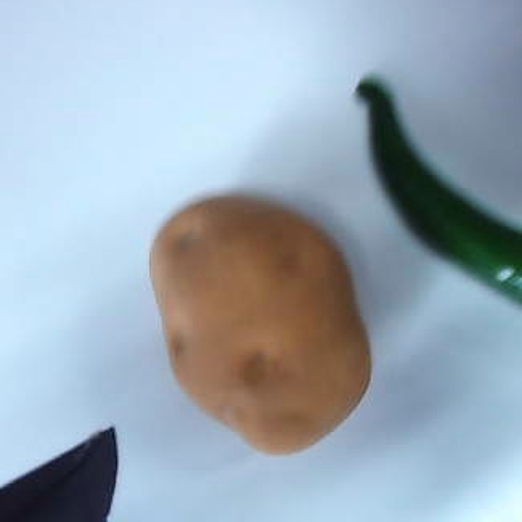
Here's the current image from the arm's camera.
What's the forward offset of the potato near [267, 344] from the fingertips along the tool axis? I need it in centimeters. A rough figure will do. Something like 7 cm.
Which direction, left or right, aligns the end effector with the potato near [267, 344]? Left!
